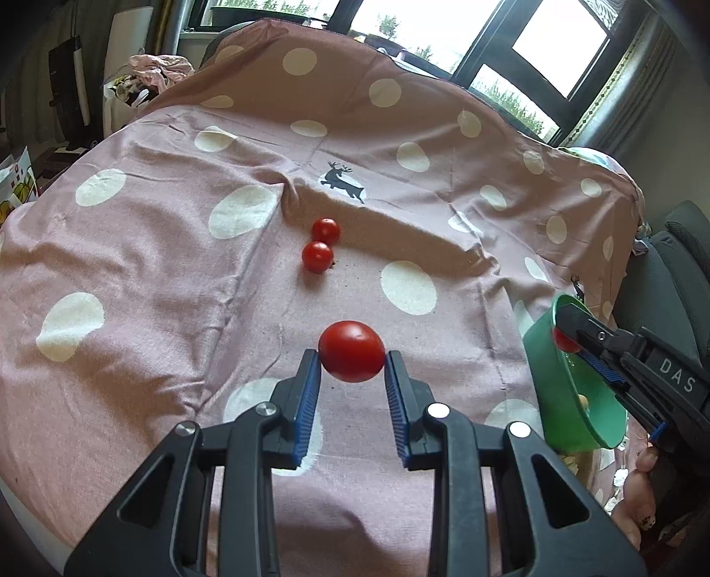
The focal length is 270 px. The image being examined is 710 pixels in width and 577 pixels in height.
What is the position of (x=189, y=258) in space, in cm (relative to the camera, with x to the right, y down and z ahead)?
(-13.4, -2.6, 18.8)

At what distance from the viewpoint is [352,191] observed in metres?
0.346

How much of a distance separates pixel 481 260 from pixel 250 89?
51.7cm

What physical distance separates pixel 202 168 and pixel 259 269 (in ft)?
0.520

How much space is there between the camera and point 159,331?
0.143 meters

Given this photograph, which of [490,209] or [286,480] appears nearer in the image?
[286,480]

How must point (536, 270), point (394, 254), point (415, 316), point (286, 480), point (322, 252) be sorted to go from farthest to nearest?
point (536, 270)
point (394, 254)
point (415, 316)
point (322, 252)
point (286, 480)

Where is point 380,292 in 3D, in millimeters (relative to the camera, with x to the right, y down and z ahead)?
(24, 2, 259)

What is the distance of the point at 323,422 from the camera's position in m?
0.165

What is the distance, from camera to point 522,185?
1.682ft

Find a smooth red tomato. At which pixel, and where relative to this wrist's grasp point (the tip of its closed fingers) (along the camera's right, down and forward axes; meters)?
(351, 357), offset (-0.002, -0.007, -0.021)

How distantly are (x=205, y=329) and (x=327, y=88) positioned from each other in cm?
50.4

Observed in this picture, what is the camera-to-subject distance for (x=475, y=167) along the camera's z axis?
0.490 meters

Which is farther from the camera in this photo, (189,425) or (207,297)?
(207,297)

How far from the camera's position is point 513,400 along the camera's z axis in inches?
8.03

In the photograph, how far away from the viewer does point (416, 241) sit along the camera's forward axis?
0.976ft

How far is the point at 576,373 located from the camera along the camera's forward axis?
0.284 meters

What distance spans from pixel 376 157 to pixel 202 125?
0.953 feet
